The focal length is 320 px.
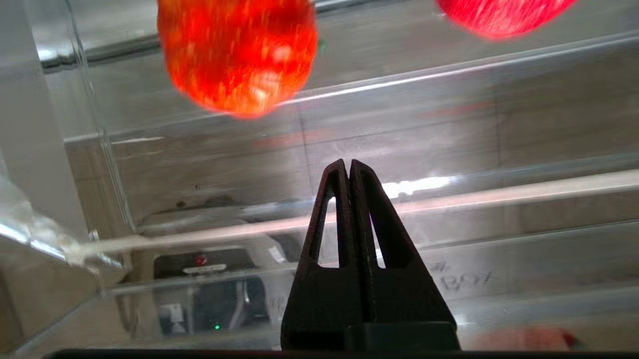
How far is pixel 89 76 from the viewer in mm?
282

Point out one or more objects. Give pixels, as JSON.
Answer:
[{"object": "orange-red ball", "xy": [239, 50]}, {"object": "red ball", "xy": [499, 14]}]

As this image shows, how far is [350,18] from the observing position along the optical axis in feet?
0.841

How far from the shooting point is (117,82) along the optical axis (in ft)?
0.904

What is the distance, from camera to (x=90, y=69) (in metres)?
0.281

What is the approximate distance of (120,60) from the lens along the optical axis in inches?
10.78

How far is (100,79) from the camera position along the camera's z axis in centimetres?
28.1
